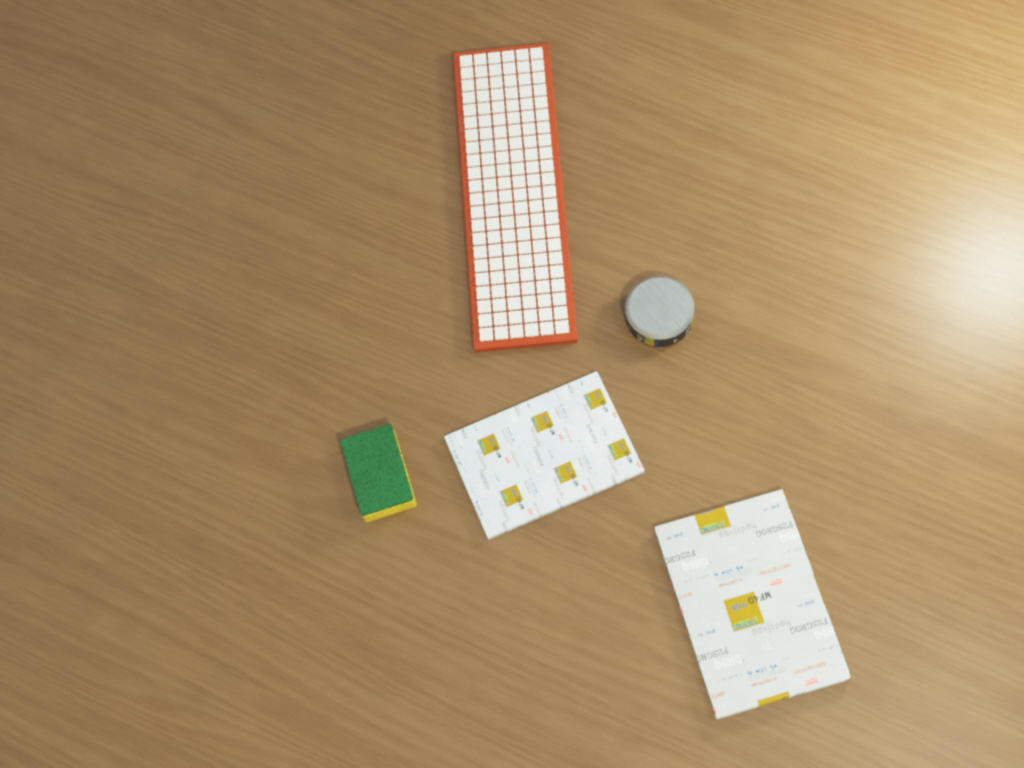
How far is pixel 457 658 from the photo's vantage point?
1.767 meters

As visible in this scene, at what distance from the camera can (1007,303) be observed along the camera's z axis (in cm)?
186.8

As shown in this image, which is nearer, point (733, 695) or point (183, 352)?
point (733, 695)

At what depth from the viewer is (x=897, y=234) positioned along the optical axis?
1911mm

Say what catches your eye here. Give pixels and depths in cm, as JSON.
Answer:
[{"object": "sponge", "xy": [378, 473], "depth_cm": 182.0}]

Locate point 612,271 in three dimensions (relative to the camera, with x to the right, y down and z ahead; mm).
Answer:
(128, -143, 1924)

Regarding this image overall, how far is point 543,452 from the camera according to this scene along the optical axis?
1.837 m

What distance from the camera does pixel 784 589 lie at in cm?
175.1

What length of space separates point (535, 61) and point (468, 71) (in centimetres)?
9.1

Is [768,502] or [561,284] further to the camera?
[561,284]

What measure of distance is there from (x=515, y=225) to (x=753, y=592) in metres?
0.557

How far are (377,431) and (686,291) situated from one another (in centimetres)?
41.8

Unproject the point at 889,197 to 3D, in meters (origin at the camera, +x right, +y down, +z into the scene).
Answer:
(0.482, -0.238, 1.930)

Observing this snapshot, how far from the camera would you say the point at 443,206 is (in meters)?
1.975

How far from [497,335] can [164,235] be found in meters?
0.472

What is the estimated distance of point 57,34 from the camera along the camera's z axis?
2117 mm

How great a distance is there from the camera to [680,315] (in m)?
1.858

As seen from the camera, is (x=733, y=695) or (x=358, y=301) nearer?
(x=733, y=695)
